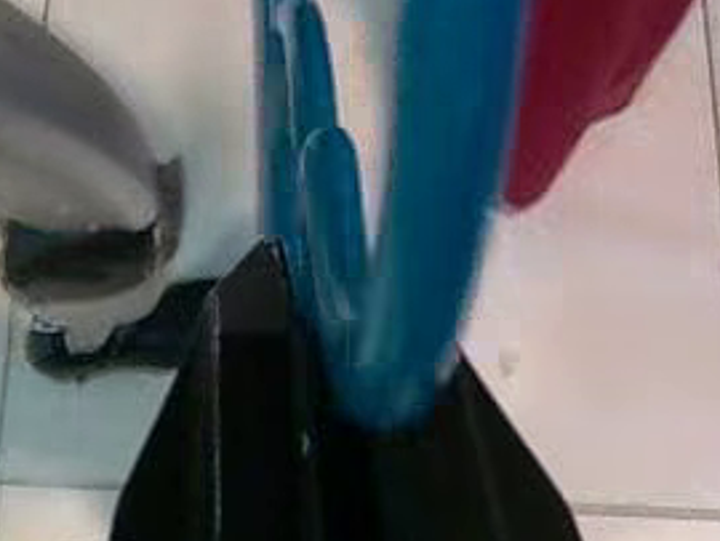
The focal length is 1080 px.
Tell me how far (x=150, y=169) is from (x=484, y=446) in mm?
466

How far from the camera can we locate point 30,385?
89.3 cm

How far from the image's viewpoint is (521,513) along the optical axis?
0.08 meters

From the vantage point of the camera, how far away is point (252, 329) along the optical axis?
0.09m

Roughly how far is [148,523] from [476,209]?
33 mm

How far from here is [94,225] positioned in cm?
51.6

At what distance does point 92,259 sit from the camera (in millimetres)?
540

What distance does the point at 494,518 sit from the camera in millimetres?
74

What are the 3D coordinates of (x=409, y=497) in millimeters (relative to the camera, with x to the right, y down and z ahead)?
(3, 14, 74)

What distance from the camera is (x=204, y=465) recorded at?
77mm

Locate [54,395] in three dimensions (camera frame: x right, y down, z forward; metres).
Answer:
(-0.255, 0.104, 0.891)

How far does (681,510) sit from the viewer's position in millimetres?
846

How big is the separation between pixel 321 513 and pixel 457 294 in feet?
0.07

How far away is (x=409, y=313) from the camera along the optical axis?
2.54 inches

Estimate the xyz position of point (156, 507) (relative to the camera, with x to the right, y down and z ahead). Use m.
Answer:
(-0.014, 0.016, 0.076)
